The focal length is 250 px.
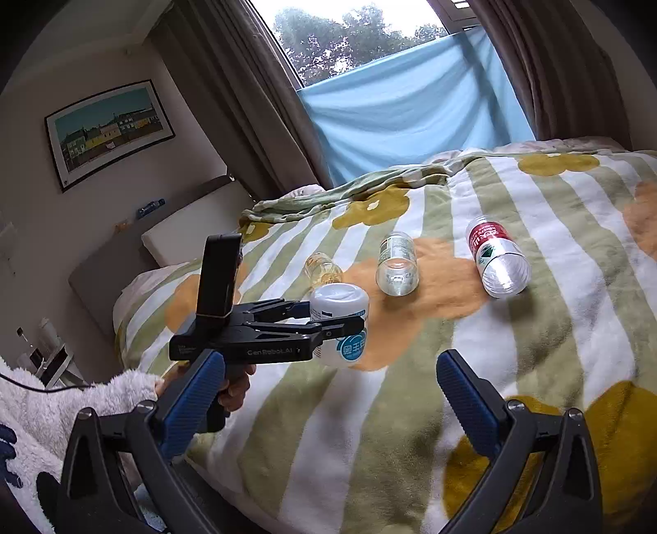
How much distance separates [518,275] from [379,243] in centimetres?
32.9

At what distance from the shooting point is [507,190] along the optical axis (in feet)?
1.35

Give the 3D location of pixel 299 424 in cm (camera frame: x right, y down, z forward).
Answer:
(-3.2, 15.5, 23.9)

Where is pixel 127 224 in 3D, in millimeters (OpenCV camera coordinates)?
(-926, -260, 869)

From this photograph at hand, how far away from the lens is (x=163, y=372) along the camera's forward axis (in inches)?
17.77

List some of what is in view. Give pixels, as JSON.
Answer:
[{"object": "fluffy white sleeve", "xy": [61, 410]}, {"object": "striped blanket", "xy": [554, 328]}]

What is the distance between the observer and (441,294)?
12.29 inches

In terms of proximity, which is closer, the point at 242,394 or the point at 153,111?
the point at 242,394

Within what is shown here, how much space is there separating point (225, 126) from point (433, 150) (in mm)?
1127

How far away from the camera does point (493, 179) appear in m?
0.47

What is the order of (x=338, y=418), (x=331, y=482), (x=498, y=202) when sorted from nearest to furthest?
(x=331, y=482)
(x=338, y=418)
(x=498, y=202)

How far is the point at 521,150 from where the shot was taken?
59.3cm

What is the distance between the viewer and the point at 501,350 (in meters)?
0.20

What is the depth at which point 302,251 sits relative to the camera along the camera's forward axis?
0.69 metres

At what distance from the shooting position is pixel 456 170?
635 mm

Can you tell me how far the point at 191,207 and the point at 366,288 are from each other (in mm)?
1043

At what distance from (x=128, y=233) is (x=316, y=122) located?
1.10 m

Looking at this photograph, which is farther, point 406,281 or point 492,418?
point 406,281
